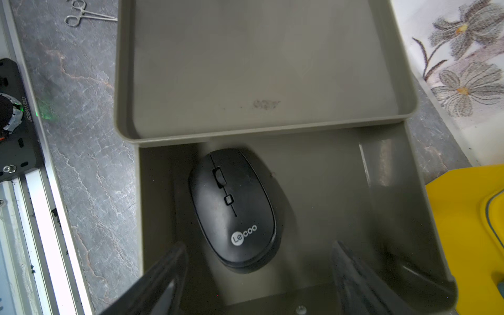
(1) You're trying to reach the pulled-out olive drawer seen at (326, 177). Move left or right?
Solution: right
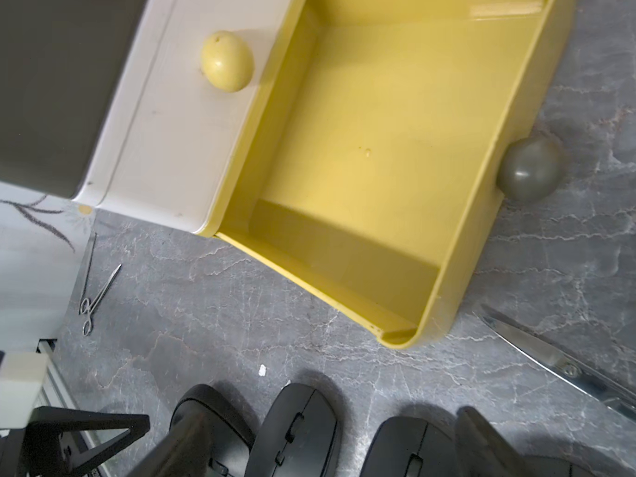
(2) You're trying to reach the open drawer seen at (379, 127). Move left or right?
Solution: right
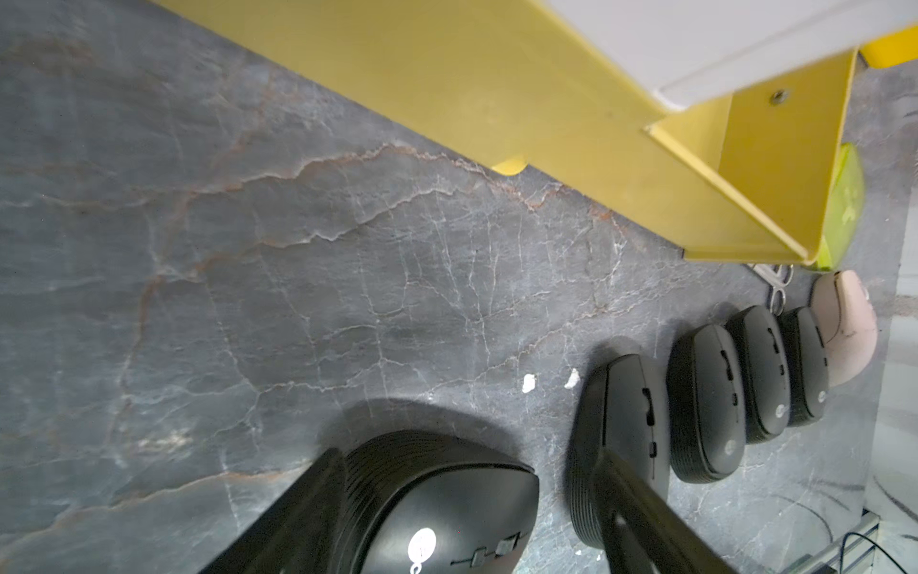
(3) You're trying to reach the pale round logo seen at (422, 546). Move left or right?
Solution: left
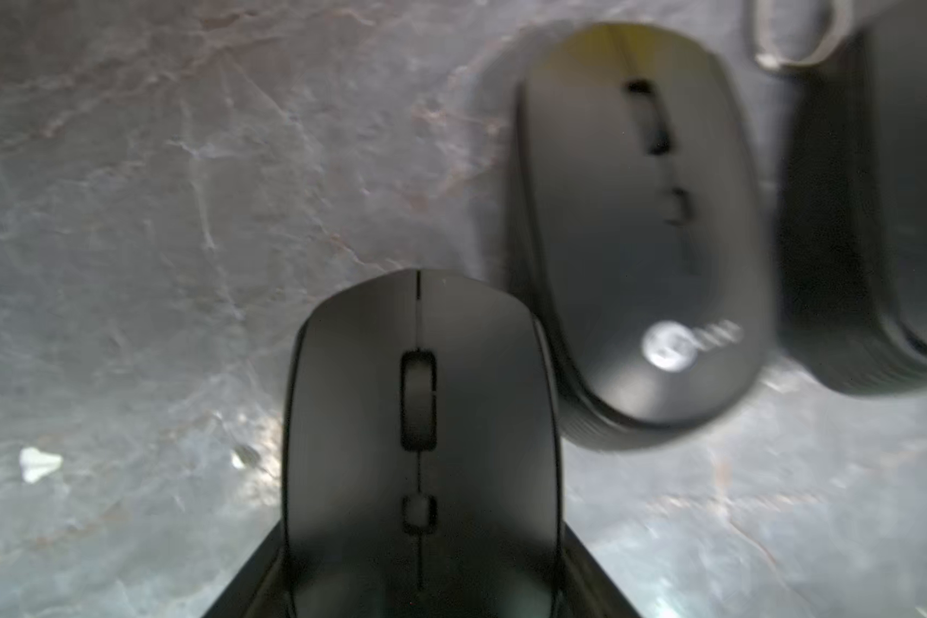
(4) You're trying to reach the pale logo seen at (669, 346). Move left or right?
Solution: right
